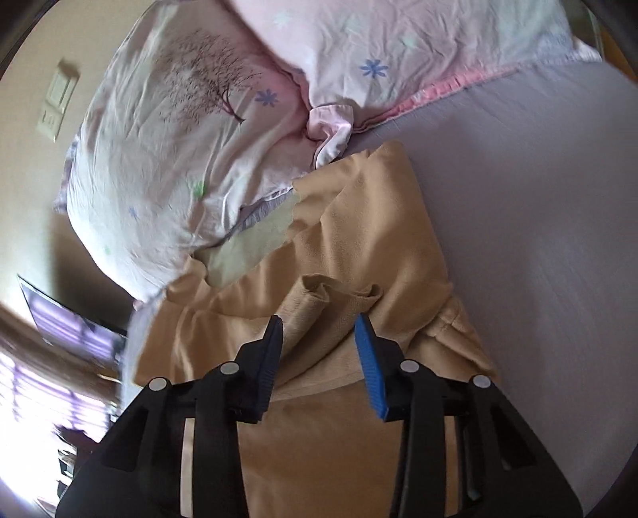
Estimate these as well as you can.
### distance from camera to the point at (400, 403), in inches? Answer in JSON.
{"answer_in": 2.4}

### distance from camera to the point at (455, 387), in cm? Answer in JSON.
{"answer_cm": 6.5}

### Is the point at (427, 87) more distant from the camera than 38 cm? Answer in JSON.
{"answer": false}

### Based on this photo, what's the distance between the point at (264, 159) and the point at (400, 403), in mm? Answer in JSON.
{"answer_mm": 253}

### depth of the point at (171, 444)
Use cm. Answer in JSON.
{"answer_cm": 4.6}

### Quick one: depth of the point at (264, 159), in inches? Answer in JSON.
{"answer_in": 9.7}

